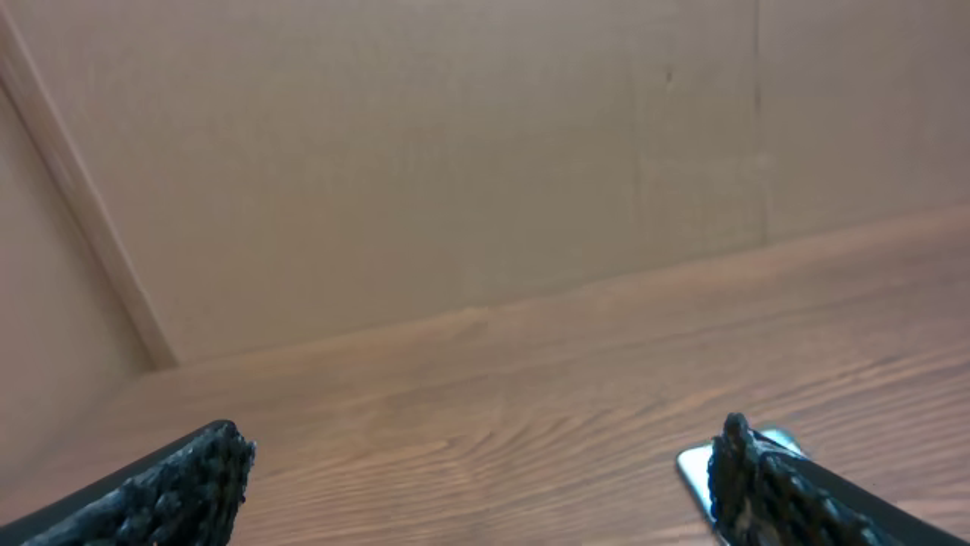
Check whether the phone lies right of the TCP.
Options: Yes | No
Yes
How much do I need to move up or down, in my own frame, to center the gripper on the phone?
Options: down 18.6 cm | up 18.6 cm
down 18.6 cm
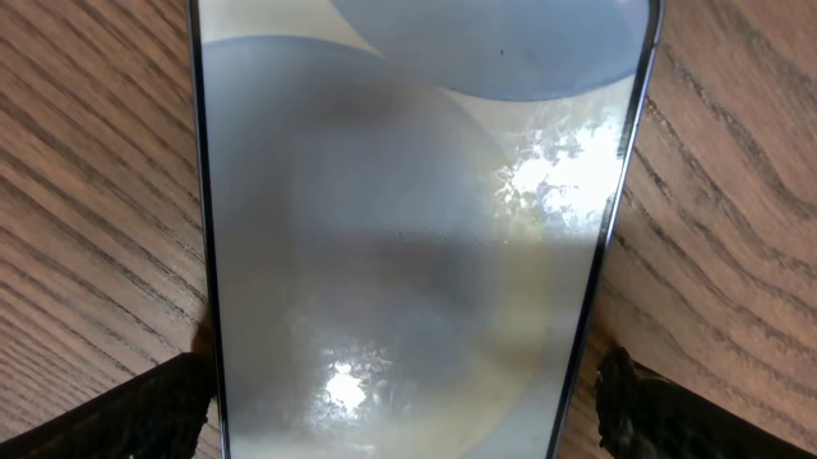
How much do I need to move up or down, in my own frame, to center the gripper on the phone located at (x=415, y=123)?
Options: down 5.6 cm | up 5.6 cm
up 5.6 cm
